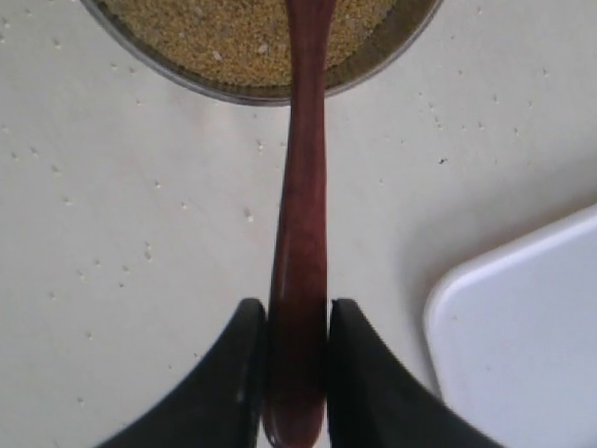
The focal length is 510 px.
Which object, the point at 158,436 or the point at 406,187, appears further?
the point at 406,187

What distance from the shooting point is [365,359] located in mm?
90

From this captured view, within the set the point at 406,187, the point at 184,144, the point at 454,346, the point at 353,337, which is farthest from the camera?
the point at 454,346

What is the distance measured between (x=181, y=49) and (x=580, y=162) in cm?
23.1

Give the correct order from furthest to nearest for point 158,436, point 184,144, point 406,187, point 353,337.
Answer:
1. point 406,187
2. point 184,144
3. point 353,337
4. point 158,436

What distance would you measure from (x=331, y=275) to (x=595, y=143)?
16.8cm

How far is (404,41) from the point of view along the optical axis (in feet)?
0.581

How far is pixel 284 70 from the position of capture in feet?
0.625

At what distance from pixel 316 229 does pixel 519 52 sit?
20.7 cm

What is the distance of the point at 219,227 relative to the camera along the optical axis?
0.245 m

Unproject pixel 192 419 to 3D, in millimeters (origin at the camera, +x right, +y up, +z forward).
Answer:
(-14, -27, 72)

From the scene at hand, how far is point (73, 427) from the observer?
0.253 meters

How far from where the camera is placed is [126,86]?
21.8cm

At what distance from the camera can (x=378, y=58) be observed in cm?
18.1

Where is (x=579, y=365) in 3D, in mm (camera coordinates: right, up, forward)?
(176, -88, 326)

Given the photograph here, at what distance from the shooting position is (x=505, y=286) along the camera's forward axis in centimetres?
29.6

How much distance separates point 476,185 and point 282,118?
11.3 cm

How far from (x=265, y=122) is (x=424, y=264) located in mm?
117

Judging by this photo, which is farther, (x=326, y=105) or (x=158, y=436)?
(x=326, y=105)

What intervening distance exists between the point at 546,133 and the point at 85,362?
26.4 cm

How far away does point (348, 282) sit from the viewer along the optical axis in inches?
10.66

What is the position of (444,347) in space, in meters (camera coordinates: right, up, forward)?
(0.083, -0.070, 0.294)
